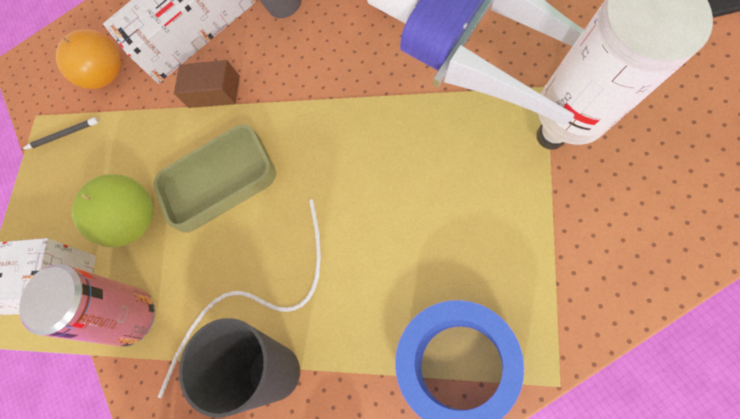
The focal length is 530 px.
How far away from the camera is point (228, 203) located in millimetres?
604

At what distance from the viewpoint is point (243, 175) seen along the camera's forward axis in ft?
2.047

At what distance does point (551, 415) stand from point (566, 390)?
2.410ft

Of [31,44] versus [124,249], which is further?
[31,44]

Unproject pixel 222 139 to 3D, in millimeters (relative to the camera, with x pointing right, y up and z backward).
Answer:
(-177, 84, -631)

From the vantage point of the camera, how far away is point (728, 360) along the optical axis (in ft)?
3.571

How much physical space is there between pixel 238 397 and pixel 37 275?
0.221m

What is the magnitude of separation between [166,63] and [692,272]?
651 mm

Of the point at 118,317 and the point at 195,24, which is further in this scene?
the point at 195,24

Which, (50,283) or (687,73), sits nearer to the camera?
(50,283)

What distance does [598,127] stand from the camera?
0.431m

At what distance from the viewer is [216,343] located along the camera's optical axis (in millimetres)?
479

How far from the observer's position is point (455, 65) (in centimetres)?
42.6

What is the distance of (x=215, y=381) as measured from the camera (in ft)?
1.577

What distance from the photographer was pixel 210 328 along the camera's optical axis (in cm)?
45.6

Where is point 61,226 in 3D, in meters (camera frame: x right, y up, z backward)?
(-0.386, -0.021, -0.661)

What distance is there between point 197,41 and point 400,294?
17.16 inches
